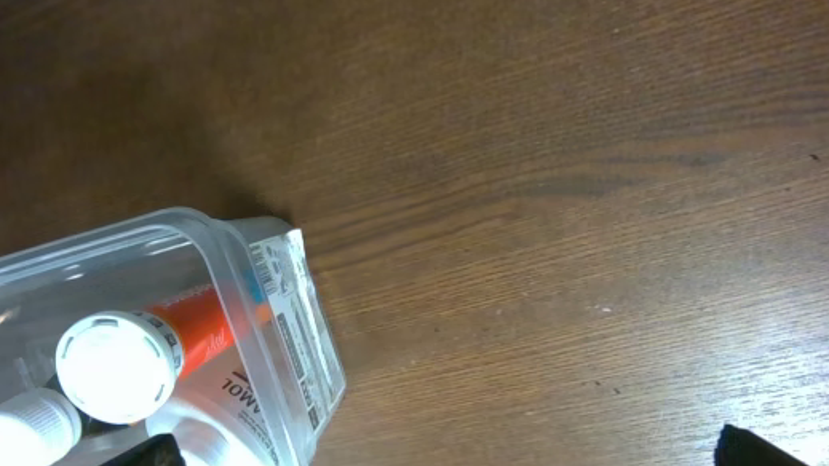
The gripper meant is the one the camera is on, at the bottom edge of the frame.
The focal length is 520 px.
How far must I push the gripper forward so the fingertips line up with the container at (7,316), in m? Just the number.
0.207
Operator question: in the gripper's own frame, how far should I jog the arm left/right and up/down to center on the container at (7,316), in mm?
left 266, then down 86
